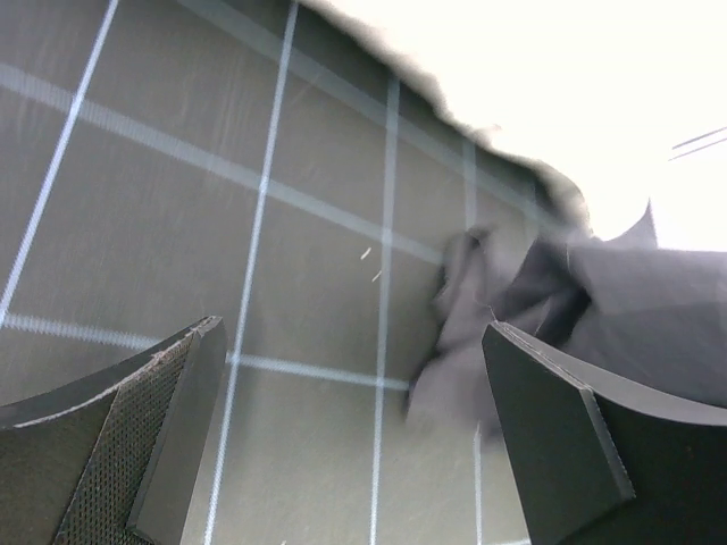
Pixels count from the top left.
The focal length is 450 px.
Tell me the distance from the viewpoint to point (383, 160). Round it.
36 centimetres
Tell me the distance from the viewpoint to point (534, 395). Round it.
11 centimetres
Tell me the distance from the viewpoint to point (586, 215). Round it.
50 centimetres
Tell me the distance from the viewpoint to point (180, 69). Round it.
26 centimetres
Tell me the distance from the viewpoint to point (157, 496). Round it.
10 centimetres
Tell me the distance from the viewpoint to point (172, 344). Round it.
12 centimetres
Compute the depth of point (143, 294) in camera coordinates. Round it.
22 centimetres
